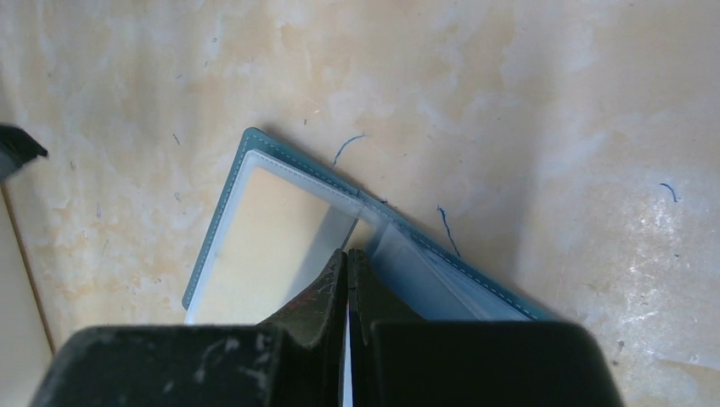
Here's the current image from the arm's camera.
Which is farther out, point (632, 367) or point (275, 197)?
Between point (632, 367) and point (275, 197), the greater distance from the camera belongs to point (275, 197).

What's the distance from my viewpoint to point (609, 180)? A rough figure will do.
The range from the camera to point (609, 180) is 0.11 m.

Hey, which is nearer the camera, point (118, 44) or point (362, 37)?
Of point (118, 44) and point (362, 37), the camera is closer to point (362, 37).

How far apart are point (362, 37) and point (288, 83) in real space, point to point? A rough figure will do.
Going straight from point (362, 37) to point (288, 83) covers 0.04 m.

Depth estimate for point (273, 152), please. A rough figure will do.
The distance from the camera to point (273, 152) is 0.17 m.

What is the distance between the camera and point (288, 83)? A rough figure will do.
Point (288, 83) sits 0.16 m from the camera.

